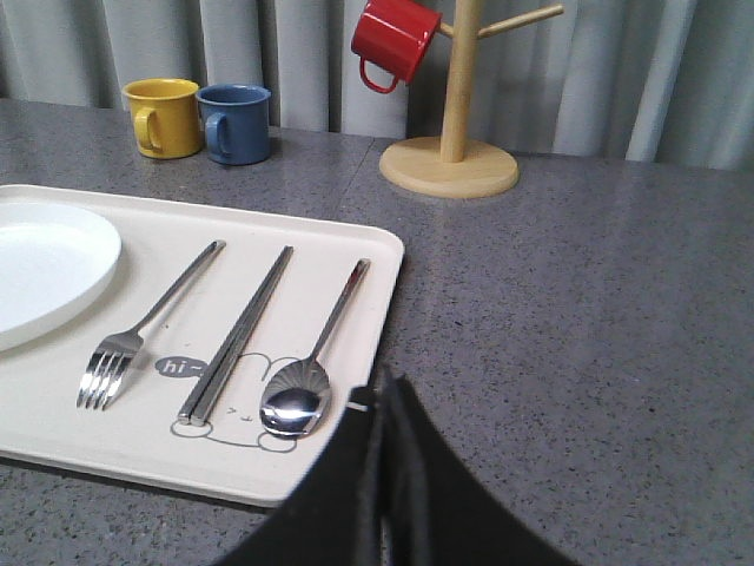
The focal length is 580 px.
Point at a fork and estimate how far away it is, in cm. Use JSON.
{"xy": [116, 350], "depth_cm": 33.4}
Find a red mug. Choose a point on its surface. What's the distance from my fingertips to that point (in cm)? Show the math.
Where the fingertips would meet: at (388, 428), depth ~ 11.7 cm
Red mug: at (394, 34), depth ~ 54.7 cm
Ahead = object depth - fingertip depth = 54.7 - 11.7 = 43.0 cm
Right of the fingertips ~ 1.6 cm
Down from the fingertips ~ -25.2 cm
Straight-line distance = sqrt(ahead**2 + right**2 + down**2) = sqrt(43.0**2 + 1.6**2 + (-25.2)**2) = 49.9 cm
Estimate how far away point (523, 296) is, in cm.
42.7
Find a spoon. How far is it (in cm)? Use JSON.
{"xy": [295, 406], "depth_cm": 31.4}
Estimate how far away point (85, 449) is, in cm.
29.5
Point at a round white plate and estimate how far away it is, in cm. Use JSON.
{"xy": [59, 248], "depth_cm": 44.9}
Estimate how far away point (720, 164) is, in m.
0.666
